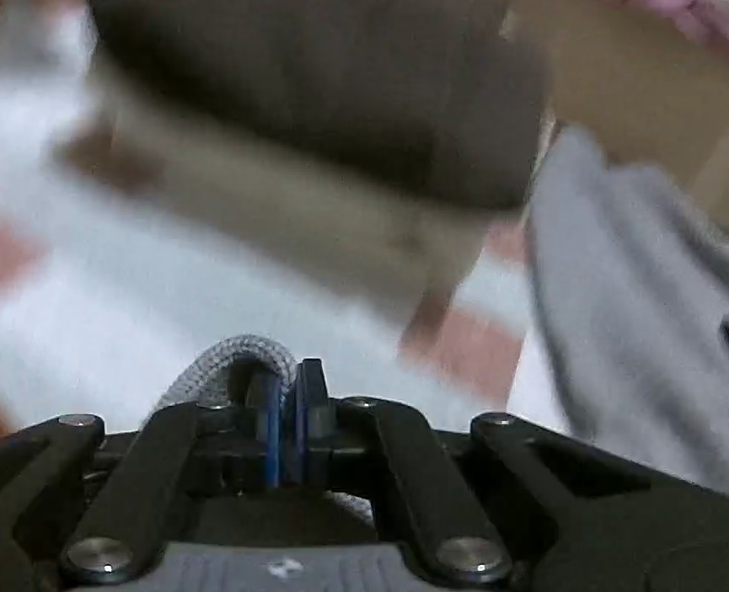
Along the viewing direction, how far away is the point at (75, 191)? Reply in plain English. Roughly 36.2 cm from the viewpoint.
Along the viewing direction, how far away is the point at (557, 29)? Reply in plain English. Roughly 62.2 cm from the viewpoint.
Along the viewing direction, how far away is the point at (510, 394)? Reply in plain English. Roughly 37.3 cm from the viewpoint.
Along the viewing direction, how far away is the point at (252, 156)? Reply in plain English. Roughly 35.8 cm from the viewpoint.
